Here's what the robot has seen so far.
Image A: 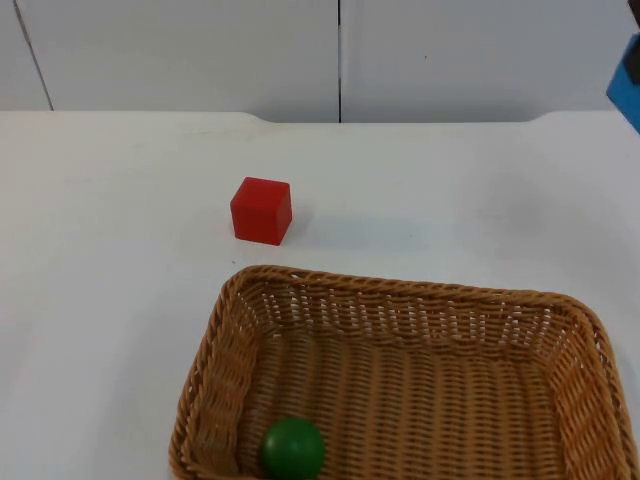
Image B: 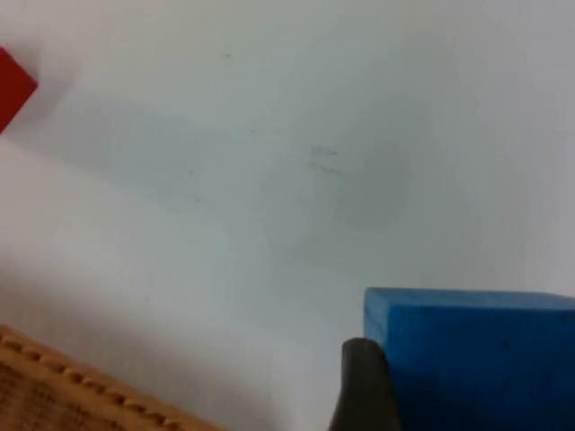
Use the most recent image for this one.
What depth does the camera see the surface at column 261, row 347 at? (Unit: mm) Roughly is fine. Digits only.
350
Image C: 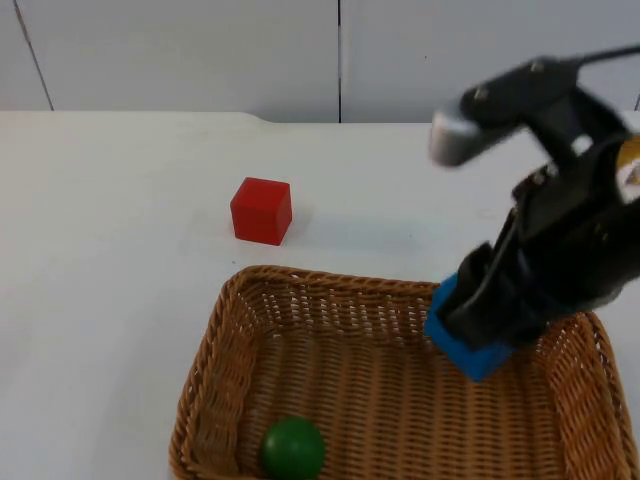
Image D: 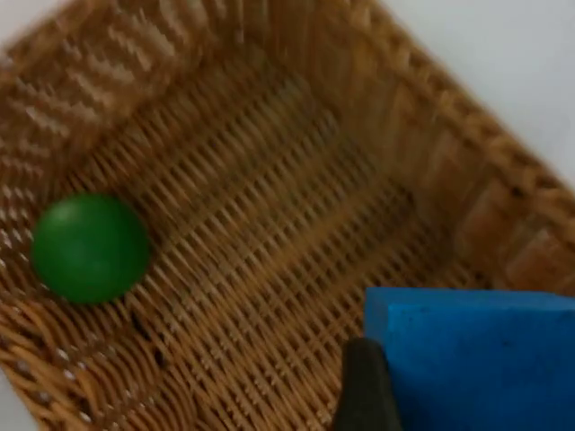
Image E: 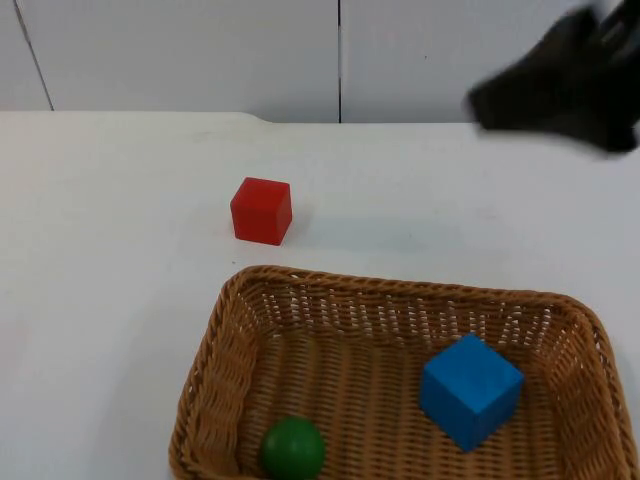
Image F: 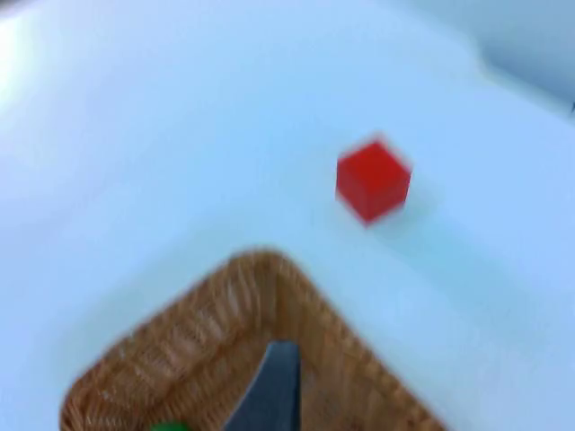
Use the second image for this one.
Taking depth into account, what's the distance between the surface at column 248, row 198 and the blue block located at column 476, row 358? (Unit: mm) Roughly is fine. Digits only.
277
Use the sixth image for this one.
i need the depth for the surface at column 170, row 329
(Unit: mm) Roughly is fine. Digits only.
393
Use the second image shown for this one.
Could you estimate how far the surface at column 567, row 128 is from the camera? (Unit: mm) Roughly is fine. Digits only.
384
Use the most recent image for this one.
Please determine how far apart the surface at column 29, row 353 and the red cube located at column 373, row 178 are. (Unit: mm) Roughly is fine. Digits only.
318
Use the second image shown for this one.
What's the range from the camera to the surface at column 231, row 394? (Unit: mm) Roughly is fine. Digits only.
344
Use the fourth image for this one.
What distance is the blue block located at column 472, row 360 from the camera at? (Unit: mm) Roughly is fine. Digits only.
110
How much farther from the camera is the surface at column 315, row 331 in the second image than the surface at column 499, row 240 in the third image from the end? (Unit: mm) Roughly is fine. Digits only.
144
